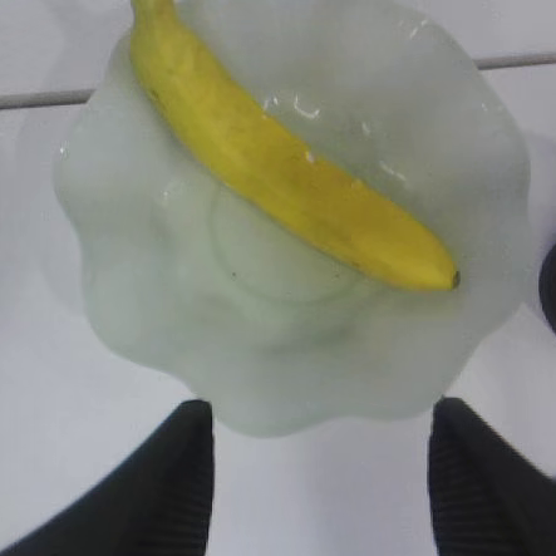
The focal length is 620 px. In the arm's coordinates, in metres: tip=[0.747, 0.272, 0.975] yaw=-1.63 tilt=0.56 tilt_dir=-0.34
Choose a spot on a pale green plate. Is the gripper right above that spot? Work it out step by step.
Pale green plate: at (162, 315)
Spot straight below the gripper: (250, 406)
Offset right in the image ≈ -0.045 m
Offset up in the image ≈ 0.044 m
Image right, in the arm's axes = (cos(yaw), sin(yaw)) = (cos(-1.63), sin(-1.63)) = (-0.059, -0.998)
Image up, in the arm's axes = (-sin(yaw), cos(yaw)) = (0.998, -0.059)
Move = offset right × image right + offset up × image up = -0.045 × (-0.059, -0.998) + 0.044 × (0.998, -0.059) = (0.047, 0.042) m
Target = tip + move = (0.747, 0.272) + (0.047, 0.042) = (0.794, 0.314) m
Distance to move = √(0.047² + 0.042²) = 0.063 m
Lined up (within 0.02 m)? 0.063 ≥ 0.02, so no
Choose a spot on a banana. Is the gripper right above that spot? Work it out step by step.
Banana: at (288, 176)
Spot straight below the gripper: (250, 406)
Offset right in the image ≈ 0.014 m
Offset up in the image ≈ 0.110 m
Image right, in the arm's axes = (cos(yaw), sin(yaw)) = (cos(-1.63), sin(-1.63)) = (-0.059, -0.998)
Image up, in the arm's axes = (-sin(yaw), cos(yaw)) = (0.998, -0.059)
Move = offset right × image right + offset up × image up = 0.014 × (-0.059, -0.998) + 0.110 × (0.998, -0.059) = (0.109, -0.020) m
Target = tip + move = (0.747, 0.272) + (0.109, -0.020) = (0.856, 0.252) m
Distance to move = √(0.109² + (-0.020)²) = 0.111 m
Lined up (within 0.02 m)? 0.111 ≥ 0.02, so no
